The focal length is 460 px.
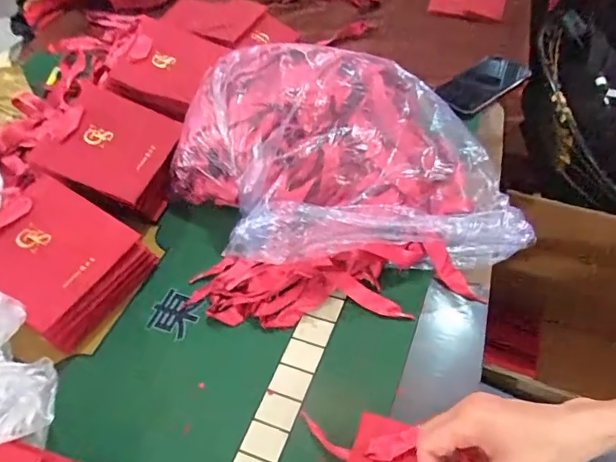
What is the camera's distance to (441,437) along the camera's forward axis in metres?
0.33

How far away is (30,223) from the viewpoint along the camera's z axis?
0.53m

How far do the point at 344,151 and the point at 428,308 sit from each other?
0.20m

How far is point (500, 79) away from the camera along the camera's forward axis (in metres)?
0.69

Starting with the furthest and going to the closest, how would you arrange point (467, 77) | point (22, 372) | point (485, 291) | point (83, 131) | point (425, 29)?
point (425, 29)
point (467, 77)
point (83, 131)
point (485, 291)
point (22, 372)

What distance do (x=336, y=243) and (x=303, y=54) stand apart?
23.6 cm

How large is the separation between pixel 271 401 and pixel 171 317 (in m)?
0.16

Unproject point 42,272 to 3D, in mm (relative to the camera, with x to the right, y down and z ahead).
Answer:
(-278, 45, 503)

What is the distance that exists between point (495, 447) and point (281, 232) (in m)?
0.28

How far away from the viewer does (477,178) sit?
531 millimetres

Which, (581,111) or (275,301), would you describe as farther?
(581,111)

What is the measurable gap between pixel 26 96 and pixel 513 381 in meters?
0.82

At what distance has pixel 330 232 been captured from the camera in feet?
1.58

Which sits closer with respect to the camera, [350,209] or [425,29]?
[350,209]

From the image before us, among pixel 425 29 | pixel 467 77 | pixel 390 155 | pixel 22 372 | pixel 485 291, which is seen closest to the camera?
pixel 22 372

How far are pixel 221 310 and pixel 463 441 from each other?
294 millimetres

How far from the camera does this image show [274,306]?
51.1 cm

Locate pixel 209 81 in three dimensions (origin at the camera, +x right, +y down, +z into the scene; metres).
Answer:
(-0.119, -0.181, 0.583)

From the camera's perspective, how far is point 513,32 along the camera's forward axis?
91.8 centimetres

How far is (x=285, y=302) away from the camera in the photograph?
51.3 centimetres

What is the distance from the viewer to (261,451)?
1.412 feet

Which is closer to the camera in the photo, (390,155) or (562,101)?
(390,155)

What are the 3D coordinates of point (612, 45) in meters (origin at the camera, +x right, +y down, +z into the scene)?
(0.566, -0.342, 0.847)
